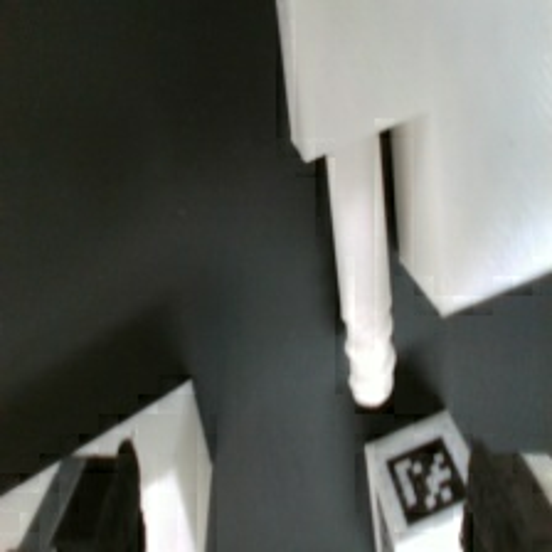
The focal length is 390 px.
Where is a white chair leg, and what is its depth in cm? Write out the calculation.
Position in the image: (358, 203)
Edges: (339, 275), (388, 271)
Size in the image = √((388 - 339)² + (275 - 271)²) = 49 px
Actual size ≈ 1.4 cm
Depth = focal length × actual size / size in the image = 390 × 1.4 / 49 = 11.1 cm
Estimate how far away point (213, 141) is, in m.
0.121
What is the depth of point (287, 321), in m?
0.133
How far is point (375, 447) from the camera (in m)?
0.141
